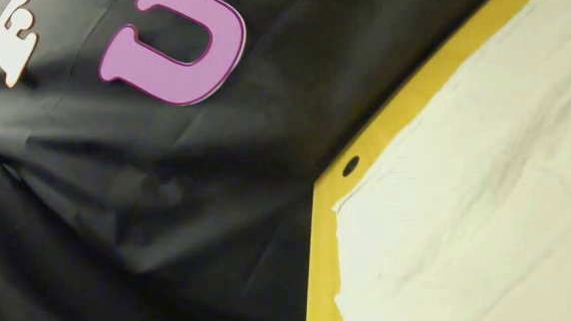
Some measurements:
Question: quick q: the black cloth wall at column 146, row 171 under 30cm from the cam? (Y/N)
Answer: N.

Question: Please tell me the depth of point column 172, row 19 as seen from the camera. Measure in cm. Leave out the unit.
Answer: 51.5

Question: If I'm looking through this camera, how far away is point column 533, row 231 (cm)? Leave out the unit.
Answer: 17.5

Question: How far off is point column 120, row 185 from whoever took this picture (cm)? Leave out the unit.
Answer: 62.8

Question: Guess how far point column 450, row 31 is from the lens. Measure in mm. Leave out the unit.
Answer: 583

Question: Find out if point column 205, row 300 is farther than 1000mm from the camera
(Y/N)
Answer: N.

